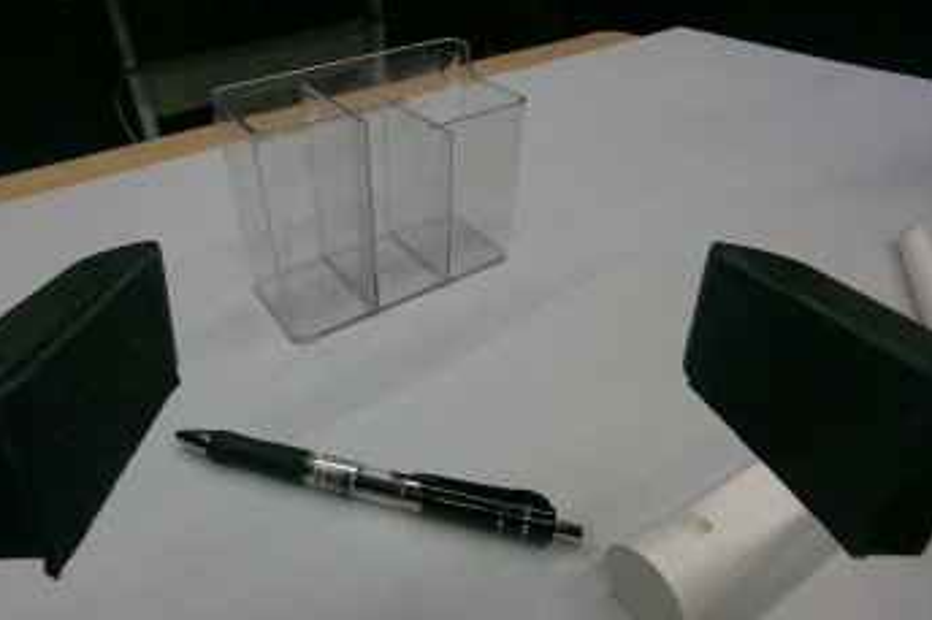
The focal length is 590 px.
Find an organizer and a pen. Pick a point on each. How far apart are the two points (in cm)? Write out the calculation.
Organizer: at (372, 185), depth ≈ 24.7 cm
Pen: at (380, 483), depth ≈ 20.4 cm
Difference across the image ≈ 11.1 cm
Depth difference = 24.7 - 20.4 = 4.3 cm
Straight-line distance = sqrt(difference across the image^2 + depth difference^2) = sqrt(11.1^2 + 4.3^2) = 11.9 cm
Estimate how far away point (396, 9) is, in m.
2.421
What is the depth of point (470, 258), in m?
0.305
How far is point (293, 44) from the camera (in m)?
1.812
